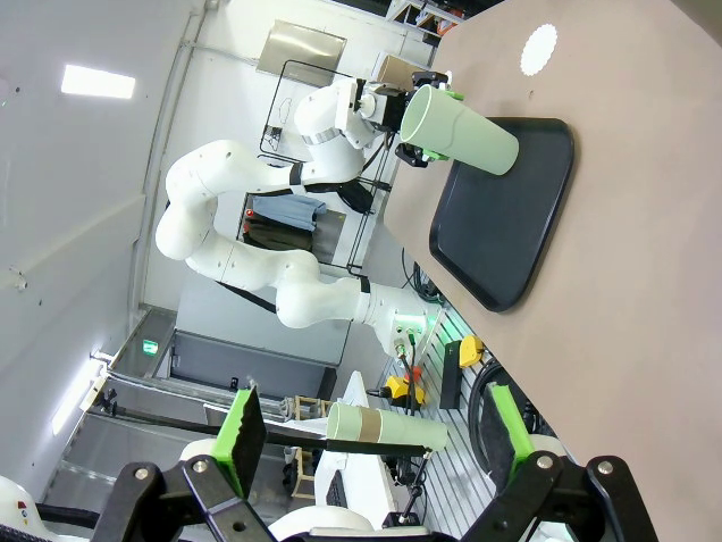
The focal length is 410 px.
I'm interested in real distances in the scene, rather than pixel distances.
Q1. Please estimate how far the point at (498, 159) lies from the point at (269, 184).
A1. ~47.8 centimeters

Q2. Is the point at (273, 228) nearer the camera than the point at (73, 155), or is it the reverse?
A2. The closer one is the point at (73, 155).

Q3. How much extra distance from the camera does the point at (269, 184) have compared with the point at (498, 159)?
A3. 28.0 centimeters more distance.

Q4. What's the z-distance of the point at (595, 297) from the camera?
A4. Looks like 36.0 centimeters.

Q5. Which is more close to camera, the point at (117, 325) or the point at (708, 256)?
A5. The point at (708, 256), by the look of it.

